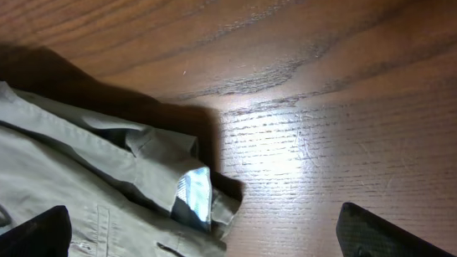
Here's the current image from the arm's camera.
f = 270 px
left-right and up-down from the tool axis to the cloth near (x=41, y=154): left: 12.6 centimetres, down: 3.6 centimetres
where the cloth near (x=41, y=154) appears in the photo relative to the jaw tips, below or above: above
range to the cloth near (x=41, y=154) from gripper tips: 17.2 centimetres
